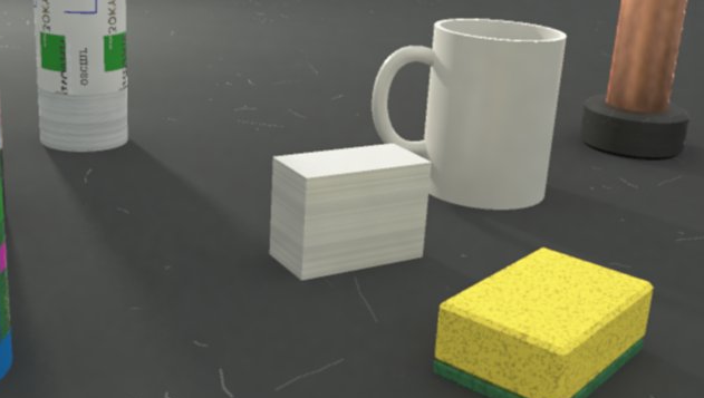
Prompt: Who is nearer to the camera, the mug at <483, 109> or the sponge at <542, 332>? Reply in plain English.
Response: Between the mug at <483, 109> and the sponge at <542, 332>, the lens is nearest to the sponge.

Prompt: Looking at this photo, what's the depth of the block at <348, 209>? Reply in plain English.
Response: In camera coordinates, the block at <348, 209> has a depth of 17.9 inches.

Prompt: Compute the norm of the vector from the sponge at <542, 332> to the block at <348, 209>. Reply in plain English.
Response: Measured point to point, the sponge at <542, 332> and the block at <348, 209> are 5.5 inches apart.

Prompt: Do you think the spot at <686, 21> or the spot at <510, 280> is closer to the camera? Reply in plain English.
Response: Between the spot at <686, 21> and the spot at <510, 280>, the one that comes first in depth is the spot at <510, 280>.

